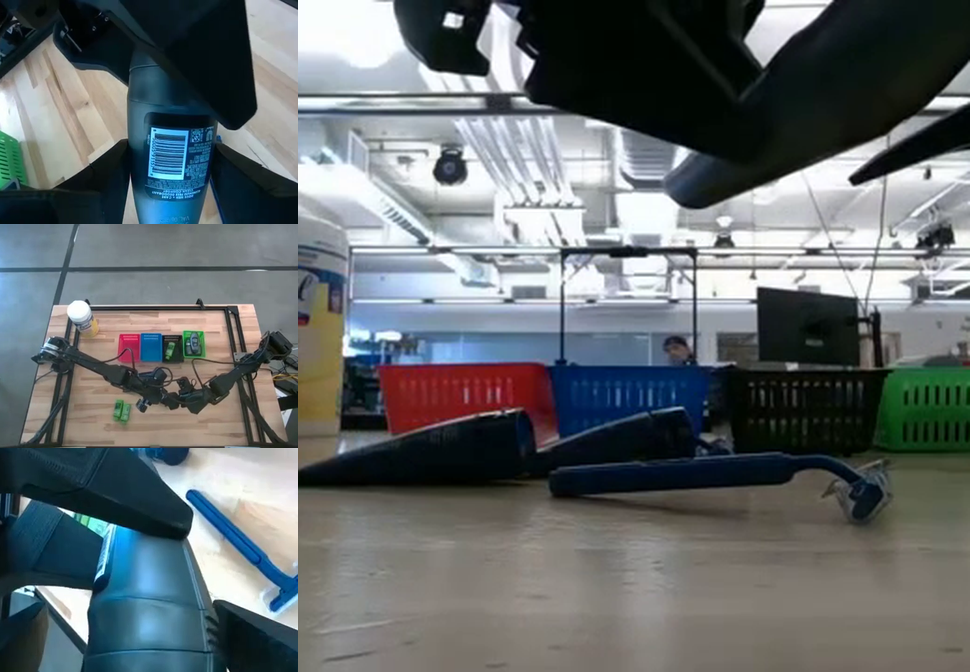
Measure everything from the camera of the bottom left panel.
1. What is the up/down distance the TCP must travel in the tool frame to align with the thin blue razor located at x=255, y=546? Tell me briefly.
0.6 centimetres up in the tool frame.
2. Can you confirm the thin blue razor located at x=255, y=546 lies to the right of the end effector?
Yes
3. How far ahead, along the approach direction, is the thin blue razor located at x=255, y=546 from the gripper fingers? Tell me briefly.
About 8.6 centimetres along the axis.
